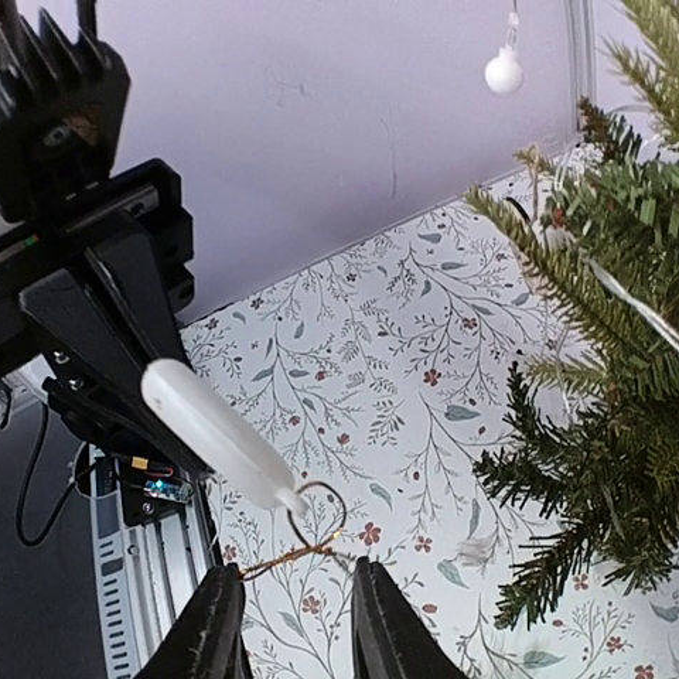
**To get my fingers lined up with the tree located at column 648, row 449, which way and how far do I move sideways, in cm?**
Roughly 14.0 cm right for the tree located at column 648, row 449.

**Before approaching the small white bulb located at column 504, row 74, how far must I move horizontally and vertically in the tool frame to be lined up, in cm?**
The in-plane displacement from the gripper axis to the small white bulb located at column 504, row 74 amounts to 7.9 cm right and 11.2 cm up.

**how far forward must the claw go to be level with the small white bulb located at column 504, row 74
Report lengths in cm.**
Approx. 11.2 cm.

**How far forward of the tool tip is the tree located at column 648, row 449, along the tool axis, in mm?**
53 mm more.

